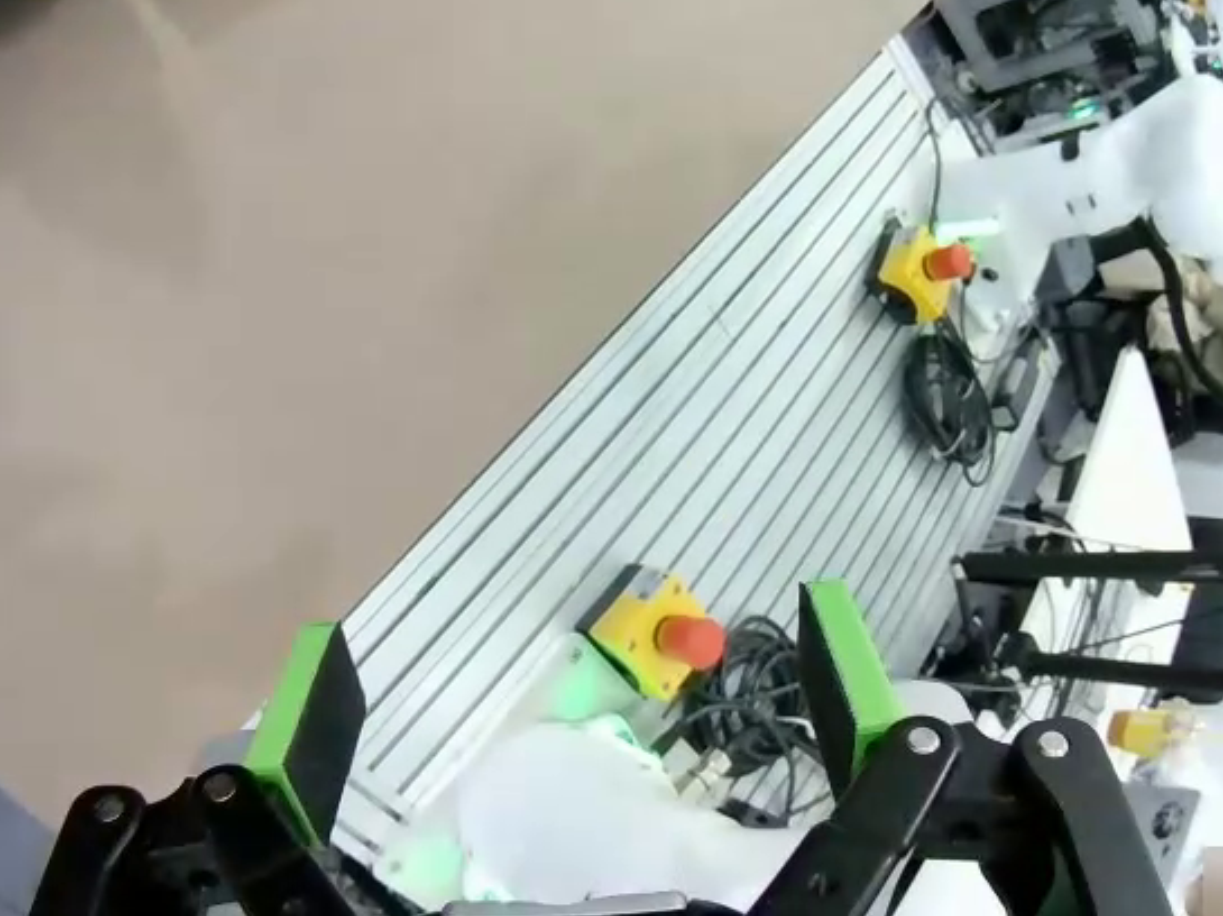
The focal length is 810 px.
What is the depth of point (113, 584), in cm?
33.0
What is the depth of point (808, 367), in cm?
77.7
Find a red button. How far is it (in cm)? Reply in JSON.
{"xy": [687, 638], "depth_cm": 56.1}
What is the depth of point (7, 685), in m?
0.30
